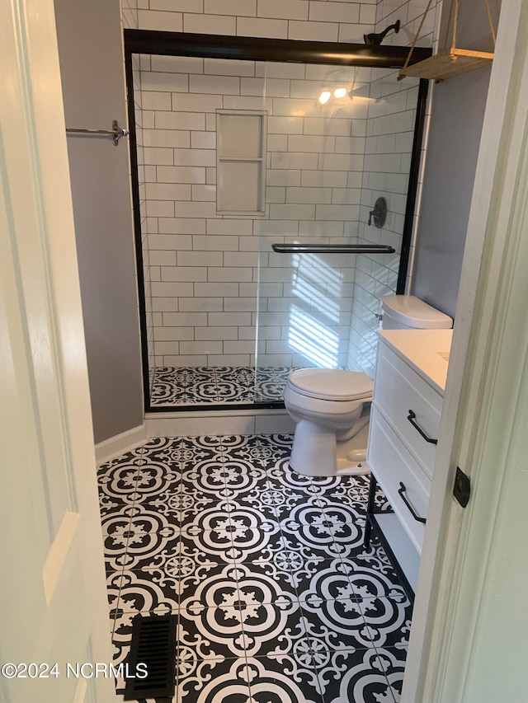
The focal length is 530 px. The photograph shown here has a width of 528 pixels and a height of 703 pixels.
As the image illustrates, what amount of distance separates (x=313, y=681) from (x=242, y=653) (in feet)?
0.78

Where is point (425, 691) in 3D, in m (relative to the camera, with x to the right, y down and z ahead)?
(0.32, 0.68, 1.06)

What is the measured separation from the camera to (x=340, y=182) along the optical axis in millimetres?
2896

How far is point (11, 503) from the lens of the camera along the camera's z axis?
0.53m

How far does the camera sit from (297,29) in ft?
9.69

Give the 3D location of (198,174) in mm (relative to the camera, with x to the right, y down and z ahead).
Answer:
(-415, -1123, 3348)

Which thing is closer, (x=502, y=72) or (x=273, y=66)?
(x=502, y=72)

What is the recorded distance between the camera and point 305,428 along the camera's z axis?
102 inches

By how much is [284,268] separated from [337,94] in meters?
0.92

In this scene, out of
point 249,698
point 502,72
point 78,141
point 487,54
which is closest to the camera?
point 502,72

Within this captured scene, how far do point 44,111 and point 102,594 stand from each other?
768 mm

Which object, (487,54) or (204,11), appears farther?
(204,11)

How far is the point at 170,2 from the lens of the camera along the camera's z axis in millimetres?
2795

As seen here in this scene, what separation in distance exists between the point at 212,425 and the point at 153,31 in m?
1.97

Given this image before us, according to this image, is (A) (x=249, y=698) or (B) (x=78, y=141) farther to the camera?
(B) (x=78, y=141)

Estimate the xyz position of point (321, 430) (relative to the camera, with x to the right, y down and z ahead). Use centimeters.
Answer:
(28, 38, 257)

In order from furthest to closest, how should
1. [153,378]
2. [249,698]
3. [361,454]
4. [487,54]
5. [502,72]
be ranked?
[153,378], [361,454], [487,54], [249,698], [502,72]

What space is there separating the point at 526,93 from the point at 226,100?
283 cm

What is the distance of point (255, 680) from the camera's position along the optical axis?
1579 millimetres

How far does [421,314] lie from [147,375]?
1.48 metres

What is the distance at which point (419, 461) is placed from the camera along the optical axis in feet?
5.12

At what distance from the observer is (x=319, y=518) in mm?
2314

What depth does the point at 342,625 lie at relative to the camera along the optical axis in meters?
1.77
